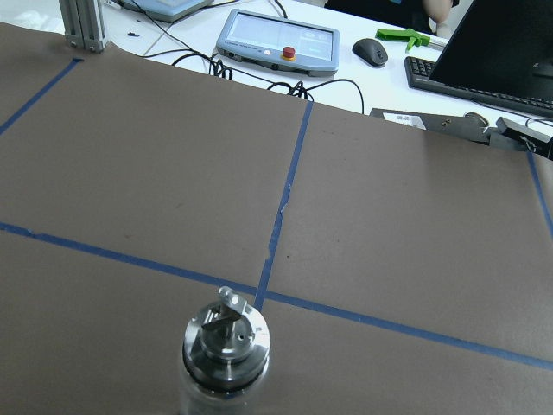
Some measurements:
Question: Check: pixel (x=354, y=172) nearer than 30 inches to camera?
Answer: yes

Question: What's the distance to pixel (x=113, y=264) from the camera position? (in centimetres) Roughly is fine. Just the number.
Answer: 44

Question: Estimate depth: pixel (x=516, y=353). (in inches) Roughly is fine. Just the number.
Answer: 18

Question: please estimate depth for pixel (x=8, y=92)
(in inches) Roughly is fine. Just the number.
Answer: 23

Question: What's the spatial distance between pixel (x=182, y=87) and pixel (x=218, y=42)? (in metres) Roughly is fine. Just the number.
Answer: 0.32

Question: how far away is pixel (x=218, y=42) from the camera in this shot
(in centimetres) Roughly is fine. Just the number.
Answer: 94

